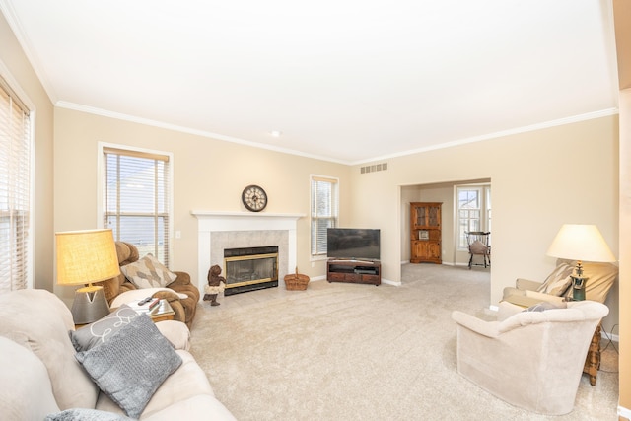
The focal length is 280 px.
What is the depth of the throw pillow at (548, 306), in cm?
209.6
